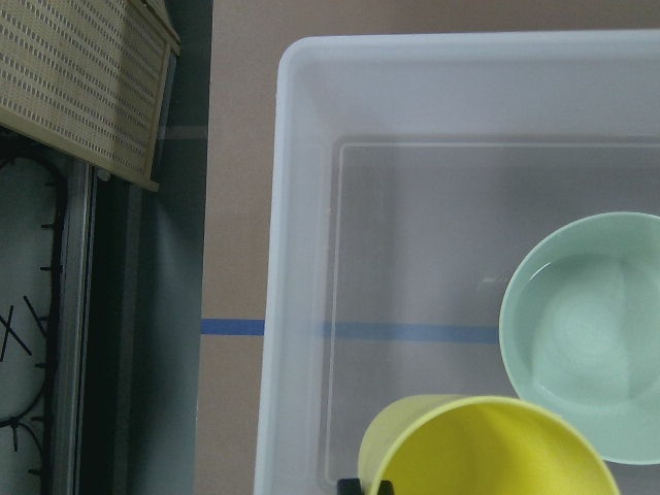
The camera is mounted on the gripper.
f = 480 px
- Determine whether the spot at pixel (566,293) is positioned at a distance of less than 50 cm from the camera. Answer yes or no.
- Yes
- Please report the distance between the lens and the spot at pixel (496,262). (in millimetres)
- About 288 mm
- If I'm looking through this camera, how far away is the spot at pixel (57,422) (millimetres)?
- About 1069 mm
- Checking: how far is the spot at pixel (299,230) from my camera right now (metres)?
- About 0.238 m
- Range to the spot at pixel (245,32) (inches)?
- About 12.7 in
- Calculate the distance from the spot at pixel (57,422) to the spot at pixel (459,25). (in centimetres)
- About 115.9 cm
